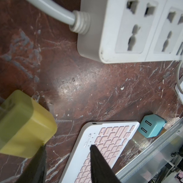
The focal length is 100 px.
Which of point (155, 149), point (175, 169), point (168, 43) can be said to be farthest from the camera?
point (175, 169)

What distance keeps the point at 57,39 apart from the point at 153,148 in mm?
490

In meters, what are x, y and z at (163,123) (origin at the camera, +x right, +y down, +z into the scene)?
(0.140, 0.061, 0.250)

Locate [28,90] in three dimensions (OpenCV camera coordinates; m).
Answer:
(-0.057, -0.001, 0.084)

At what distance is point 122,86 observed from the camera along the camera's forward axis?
163 mm

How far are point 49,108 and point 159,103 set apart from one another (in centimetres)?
25.6

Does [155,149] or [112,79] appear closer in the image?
[112,79]

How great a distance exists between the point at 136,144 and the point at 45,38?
328 millimetres

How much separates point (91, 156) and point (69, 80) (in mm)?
68

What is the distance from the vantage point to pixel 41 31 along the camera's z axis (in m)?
0.07

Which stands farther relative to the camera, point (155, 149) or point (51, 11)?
point (155, 149)

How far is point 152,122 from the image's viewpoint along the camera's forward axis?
0.24 metres

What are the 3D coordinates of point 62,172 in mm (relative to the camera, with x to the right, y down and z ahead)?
(-49, 130, 173)

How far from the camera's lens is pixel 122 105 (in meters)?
0.19

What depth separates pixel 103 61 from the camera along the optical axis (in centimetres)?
8.1

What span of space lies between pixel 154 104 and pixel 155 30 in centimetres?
18.7

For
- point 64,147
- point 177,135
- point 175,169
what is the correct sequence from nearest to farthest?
point 64,147, point 177,135, point 175,169

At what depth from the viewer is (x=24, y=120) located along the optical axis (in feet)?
0.22

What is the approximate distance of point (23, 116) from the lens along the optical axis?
66 mm

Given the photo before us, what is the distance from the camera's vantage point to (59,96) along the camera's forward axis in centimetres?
10.6

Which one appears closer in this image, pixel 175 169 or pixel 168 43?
pixel 168 43

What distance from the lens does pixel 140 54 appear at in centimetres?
10.2

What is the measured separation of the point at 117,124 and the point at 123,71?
0.09m
